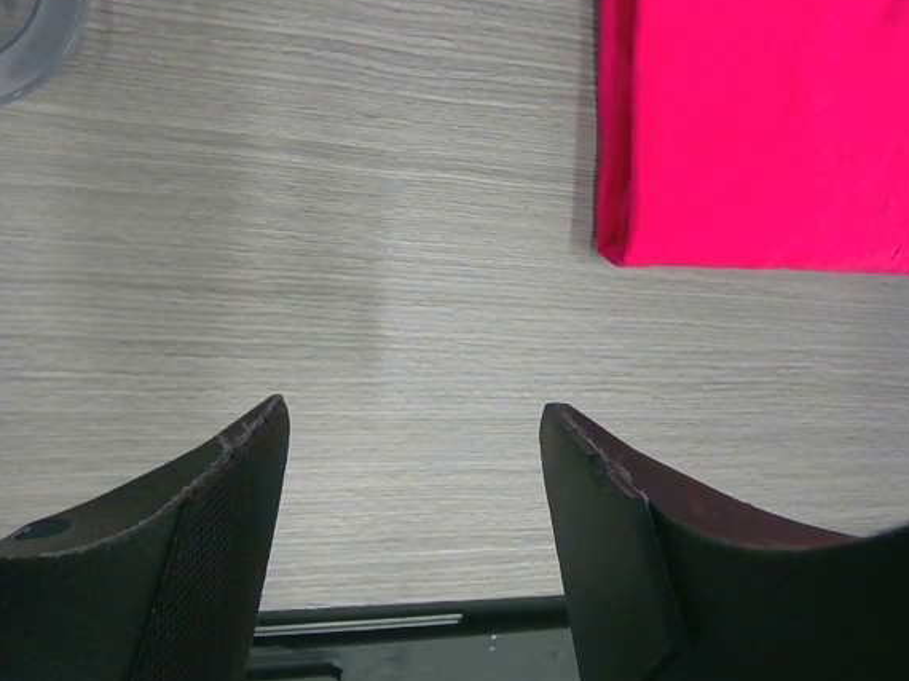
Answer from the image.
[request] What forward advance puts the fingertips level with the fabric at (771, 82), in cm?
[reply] I'd say 23.5 cm.
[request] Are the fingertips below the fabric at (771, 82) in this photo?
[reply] Yes.
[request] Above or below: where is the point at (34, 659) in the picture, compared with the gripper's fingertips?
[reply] In the picture, the point at (34, 659) is below the gripper's fingertips.
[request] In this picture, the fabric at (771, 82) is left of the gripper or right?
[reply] Right, as far as I can tell.
